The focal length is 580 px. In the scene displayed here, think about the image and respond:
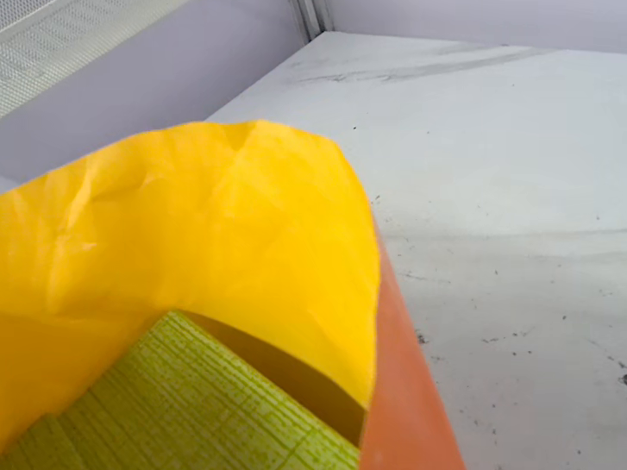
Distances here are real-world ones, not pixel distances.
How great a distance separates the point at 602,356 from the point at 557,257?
7.3cm

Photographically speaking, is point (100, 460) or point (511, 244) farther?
point (511, 244)

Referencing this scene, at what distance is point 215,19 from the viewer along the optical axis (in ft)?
2.286

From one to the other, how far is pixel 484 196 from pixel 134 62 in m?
0.421

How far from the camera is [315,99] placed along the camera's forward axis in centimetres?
61.8

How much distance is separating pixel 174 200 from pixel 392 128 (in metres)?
0.381

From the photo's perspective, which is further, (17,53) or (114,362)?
(17,53)

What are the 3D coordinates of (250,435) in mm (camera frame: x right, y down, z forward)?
(-16, 48, 145)

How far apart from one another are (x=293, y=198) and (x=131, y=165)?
4.8 centimetres

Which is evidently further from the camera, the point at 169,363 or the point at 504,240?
the point at 504,240

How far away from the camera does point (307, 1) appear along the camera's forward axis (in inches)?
29.77

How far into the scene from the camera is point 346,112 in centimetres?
57.3

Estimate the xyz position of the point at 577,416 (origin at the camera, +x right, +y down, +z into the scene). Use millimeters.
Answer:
(122, 80, 275)

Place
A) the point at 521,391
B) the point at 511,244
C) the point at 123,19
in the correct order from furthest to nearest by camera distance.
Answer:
the point at 123,19
the point at 511,244
the point at 521,391

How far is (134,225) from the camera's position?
0.169 metres

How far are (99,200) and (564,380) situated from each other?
0.236m

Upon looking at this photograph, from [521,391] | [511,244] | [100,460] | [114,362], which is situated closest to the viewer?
[100,460]

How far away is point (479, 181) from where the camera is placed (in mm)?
428

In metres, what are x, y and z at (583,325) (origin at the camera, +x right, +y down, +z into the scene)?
(0.140, 0.045, 0.311)

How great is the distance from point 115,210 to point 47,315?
37 mm

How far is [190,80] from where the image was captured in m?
0.693

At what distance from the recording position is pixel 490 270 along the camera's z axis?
36.1 cm

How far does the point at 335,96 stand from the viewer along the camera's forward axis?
0.612 metres
